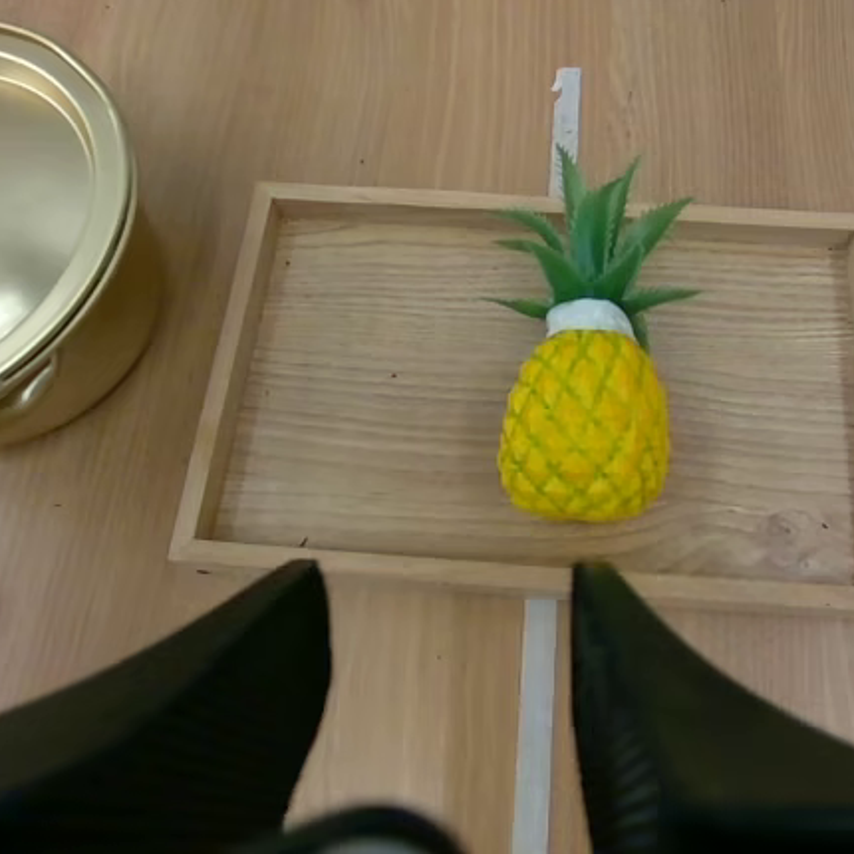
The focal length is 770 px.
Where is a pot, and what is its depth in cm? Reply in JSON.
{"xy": [24, 247], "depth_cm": 26.1}
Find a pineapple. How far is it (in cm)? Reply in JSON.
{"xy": [584, 445], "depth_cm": 23.9}
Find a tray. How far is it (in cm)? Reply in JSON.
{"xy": [364, 368], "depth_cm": 31.1}
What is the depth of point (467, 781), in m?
0.264
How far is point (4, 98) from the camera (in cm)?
28.5
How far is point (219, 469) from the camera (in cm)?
28.9
